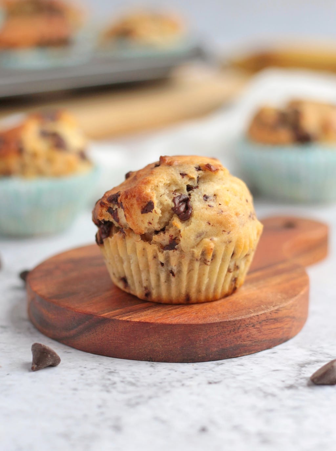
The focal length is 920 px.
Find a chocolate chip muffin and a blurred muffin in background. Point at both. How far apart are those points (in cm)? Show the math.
Chocolate chip muffin: at (178, 230), depth: about 35.3 cm
Blurred muffin in background: at (146, 29), depth: about 82.2 cm
Offset in the image plane: about 18.0 cm
Depth offset = 82.2 - 35.3 = 46.9 cm
Total distance = sqrt(offset in the image plane^2 + depth offset^2) = sqrt(18.0^2 + 46.9^2) = 50.2 cm
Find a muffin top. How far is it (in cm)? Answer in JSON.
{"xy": [179, 204], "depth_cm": 35.5}
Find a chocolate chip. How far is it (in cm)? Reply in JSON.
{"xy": [43, 356], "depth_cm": 34.2}
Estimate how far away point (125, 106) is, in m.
0.708
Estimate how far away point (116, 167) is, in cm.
54.1
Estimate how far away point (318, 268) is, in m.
0.445
